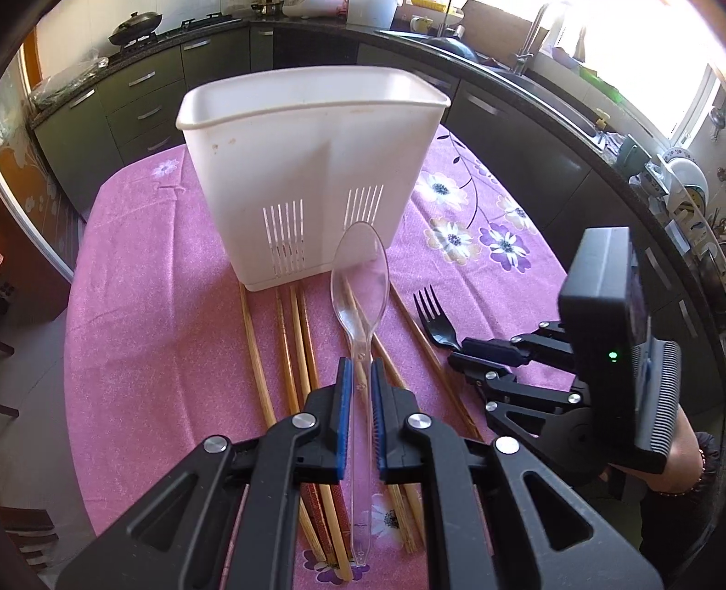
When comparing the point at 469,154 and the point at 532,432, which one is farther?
the point at 469,154

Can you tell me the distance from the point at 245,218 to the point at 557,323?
0.767 ft

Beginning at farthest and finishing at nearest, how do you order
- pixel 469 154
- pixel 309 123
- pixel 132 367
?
pixel 469 154 → pixel 132 367 → pixel 309 123

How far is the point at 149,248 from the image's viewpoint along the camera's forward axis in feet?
0.760

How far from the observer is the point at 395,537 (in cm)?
14.9

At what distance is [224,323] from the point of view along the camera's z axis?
0.210m

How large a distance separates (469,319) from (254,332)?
18.7 centimetres

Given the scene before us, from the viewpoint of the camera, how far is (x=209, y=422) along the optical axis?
6.73 inches

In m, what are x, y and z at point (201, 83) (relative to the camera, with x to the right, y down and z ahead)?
(-0.879, -1.169, 1.031)

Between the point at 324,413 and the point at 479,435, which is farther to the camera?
the point at 479,435

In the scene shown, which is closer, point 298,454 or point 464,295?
point 298,454

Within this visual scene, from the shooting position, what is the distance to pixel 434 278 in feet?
0.857

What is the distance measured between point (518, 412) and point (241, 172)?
200 millimetres

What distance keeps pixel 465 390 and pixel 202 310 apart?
23.0cm

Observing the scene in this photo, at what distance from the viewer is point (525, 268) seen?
0.290m

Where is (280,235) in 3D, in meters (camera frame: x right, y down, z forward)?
(-0.053, -0.039, 0.176)

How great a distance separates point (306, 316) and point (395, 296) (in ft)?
0.254

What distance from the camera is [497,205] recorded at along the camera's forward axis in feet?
1.108

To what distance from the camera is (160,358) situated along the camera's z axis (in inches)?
7.28

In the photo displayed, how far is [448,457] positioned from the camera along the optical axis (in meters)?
0.063

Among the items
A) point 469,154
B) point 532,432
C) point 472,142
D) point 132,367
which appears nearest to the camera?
point 532,432

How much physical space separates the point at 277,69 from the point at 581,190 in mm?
1407

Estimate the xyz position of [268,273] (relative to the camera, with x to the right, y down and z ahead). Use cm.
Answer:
(-7.1, -1.6, 20.6)
